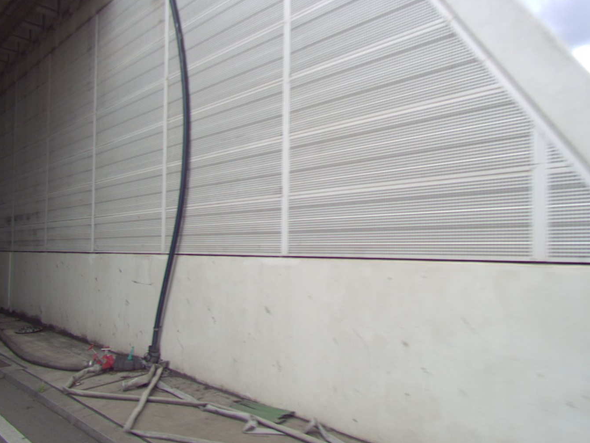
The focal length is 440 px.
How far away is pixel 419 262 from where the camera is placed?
2.85m

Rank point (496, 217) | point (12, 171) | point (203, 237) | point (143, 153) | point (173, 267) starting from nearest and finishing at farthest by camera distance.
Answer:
1. point (496, 217)
2. point (203, 237)
3. point (173, 267)
4. point (143, 153)
5. point (12, 171)

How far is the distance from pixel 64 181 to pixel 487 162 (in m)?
6.76

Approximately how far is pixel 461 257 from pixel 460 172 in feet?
1.69

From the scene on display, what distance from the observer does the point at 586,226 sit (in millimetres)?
2226

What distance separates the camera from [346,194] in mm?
3289

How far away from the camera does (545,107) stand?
2.39 meters

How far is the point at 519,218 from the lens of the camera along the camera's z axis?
2445 millimetres

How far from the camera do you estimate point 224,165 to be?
435cm

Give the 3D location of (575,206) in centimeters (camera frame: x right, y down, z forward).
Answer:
(147, -8, 225)

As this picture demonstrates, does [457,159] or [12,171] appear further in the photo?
[12,171]

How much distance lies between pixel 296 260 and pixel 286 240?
223 millimetres

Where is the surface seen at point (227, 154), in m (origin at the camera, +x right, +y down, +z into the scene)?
(-0.65, -0.64, 4.31)

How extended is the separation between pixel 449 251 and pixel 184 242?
298 centimetres

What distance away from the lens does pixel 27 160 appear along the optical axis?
8.65 m

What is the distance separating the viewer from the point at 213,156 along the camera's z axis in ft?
14.7

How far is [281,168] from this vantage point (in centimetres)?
378

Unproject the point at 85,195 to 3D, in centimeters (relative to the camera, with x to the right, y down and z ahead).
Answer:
(-311, -37, 663)

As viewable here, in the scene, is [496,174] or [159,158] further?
[159,158]

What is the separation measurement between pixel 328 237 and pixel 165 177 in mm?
2462

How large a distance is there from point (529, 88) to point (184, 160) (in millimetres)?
3363

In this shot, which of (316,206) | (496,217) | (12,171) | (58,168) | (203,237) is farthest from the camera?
(12,171)

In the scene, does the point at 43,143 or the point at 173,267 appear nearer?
the point at 173,267
